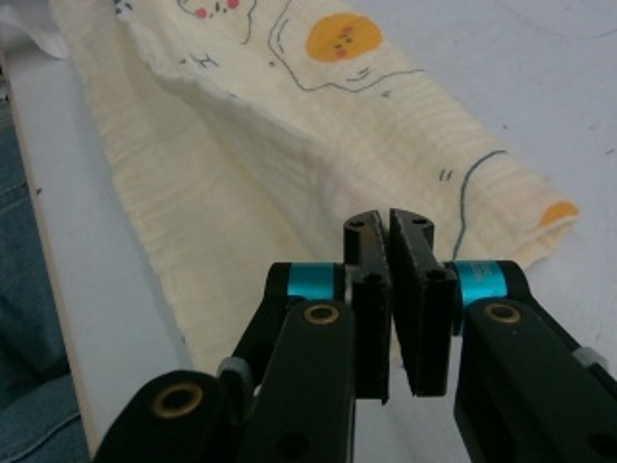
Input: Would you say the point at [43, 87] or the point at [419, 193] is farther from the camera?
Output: the point at [43, 87]
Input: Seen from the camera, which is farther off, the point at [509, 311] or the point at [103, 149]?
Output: the point at [103, 149]
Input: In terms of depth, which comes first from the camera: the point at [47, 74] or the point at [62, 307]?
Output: the point at [62, 307]
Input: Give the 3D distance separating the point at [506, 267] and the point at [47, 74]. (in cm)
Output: 27.0 cm
